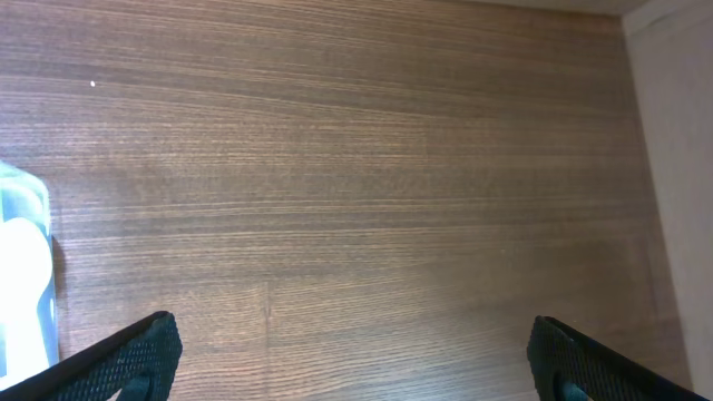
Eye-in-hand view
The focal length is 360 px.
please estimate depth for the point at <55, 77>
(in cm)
29.1 centimetres
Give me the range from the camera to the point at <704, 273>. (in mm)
416 millimetres
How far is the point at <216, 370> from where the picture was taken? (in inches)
11.6 inches
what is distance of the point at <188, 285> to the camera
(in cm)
29.7 centimetres
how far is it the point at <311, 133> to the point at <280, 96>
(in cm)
4.5 centimetres
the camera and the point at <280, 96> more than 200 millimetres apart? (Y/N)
Y
